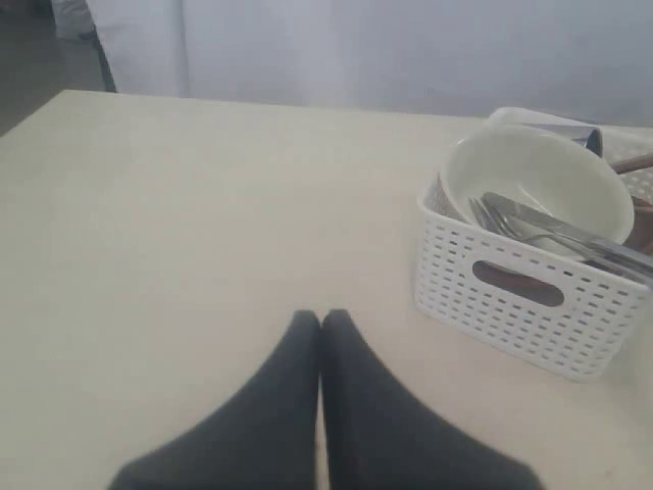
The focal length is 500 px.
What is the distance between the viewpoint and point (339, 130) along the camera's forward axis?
0.59 m

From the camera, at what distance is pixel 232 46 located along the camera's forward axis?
74.0cm

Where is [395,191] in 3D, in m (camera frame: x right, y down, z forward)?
(0.068, -0.030, 0.481)

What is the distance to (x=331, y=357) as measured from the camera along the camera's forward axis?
9.3cm

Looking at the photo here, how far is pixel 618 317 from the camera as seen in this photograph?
27.1cm

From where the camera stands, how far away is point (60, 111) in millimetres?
591

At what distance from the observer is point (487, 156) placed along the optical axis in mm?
387

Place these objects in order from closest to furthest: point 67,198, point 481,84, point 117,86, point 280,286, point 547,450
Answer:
point 547,450 → point 280,286 → point 67,198 → point 481,84 → point 117,86

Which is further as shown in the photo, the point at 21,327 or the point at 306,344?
the point at 21,327

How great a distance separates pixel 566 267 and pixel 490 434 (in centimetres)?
10.1

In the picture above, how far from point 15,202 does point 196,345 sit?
9.44 inches

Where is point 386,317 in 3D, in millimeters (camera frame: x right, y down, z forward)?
(43, 66, 348)

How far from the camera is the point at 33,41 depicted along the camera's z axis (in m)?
1.03

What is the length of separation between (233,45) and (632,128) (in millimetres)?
556

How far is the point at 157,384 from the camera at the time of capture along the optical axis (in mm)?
297

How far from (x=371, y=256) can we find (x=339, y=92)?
1.372 feet

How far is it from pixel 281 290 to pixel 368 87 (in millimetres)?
462

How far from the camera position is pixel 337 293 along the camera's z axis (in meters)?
0.36

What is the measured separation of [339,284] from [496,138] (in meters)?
0.16

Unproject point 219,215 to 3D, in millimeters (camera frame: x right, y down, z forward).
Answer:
(-91, -6, 437)

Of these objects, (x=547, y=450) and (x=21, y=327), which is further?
(x=21, y=327)

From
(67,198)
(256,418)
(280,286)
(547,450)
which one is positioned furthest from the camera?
(67,198)

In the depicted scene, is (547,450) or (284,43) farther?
(284,43)
